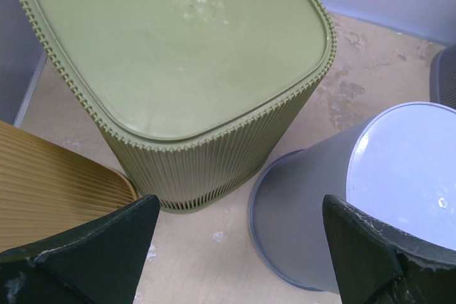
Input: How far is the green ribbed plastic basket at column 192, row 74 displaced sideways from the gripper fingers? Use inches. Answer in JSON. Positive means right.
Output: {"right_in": -1.4}
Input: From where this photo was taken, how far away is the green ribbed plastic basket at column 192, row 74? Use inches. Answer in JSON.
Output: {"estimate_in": 7.3}
